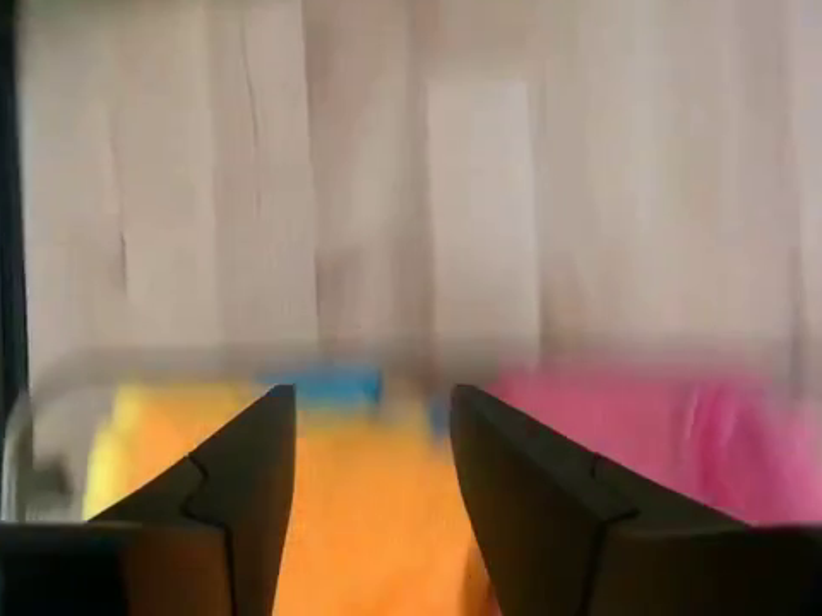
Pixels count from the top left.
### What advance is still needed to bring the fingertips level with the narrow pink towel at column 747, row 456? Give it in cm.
Around 7.6 cm to go.

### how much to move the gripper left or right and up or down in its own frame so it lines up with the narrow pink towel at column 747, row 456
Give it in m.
It's 0.143 m right and 0.065 m down in the gripper's frame.

